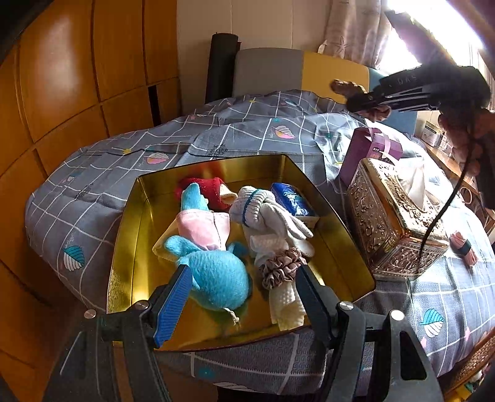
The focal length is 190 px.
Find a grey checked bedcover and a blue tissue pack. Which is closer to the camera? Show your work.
Grey checked bedcover: pixel (254, 130), depth ≈ 50.7 cm
Blue tissue pack: pixel (291, 198), depth ≈ 26.5 cm
Depths: 26.5 < 50.7
Closer to the camera: blue tissue pack
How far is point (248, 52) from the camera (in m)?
0.778
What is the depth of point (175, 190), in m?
0.316
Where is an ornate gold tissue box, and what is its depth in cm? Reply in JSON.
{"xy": [393, 223], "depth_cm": 16.3}
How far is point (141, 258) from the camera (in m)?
0.241
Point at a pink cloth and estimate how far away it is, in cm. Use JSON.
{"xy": [204, 227], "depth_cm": 20.3}
